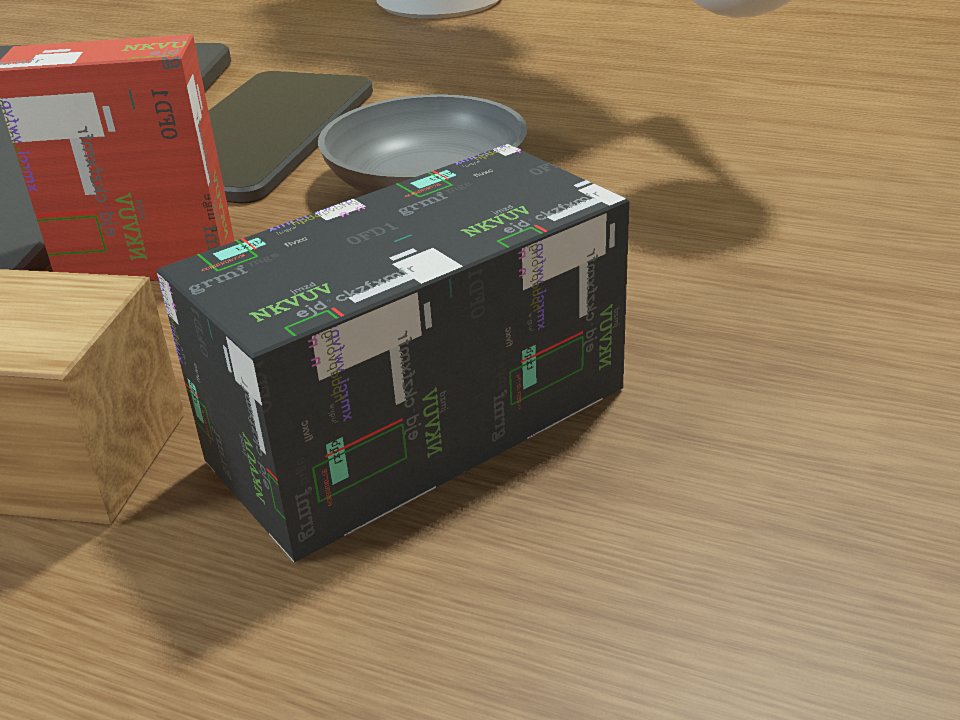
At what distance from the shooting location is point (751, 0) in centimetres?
42.5

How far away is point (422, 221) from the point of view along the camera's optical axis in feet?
1.050

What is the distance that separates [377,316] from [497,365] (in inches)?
2.03

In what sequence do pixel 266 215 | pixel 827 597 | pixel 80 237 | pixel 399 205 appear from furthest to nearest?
pixel 266 215 > pixel 80 237 > pixel 399 205 > pixel 827 597

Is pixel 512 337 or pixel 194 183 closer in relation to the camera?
pixel 512 337

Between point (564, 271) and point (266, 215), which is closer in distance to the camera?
point (564, 271)

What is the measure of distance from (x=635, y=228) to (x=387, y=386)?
20.1 centimetres

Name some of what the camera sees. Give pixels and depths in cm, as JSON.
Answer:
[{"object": "bowl", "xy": [415, 137], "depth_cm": 53.7}, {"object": "box", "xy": [116, 152], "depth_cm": 41.3}]

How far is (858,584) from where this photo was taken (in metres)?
0.289

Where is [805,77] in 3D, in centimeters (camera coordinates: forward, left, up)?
(60.3, -18.4, 16.0)

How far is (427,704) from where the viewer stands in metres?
0.263

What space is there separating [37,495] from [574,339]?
6.71 inches

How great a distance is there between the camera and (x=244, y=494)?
320 millimetres

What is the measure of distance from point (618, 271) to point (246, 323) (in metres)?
0.122

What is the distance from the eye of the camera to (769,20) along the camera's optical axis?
0.690m

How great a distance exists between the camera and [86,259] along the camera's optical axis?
438 mm

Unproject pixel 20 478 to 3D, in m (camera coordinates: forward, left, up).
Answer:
(0.317, 0.137, -0.035)

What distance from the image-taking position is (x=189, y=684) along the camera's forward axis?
0.892 ft
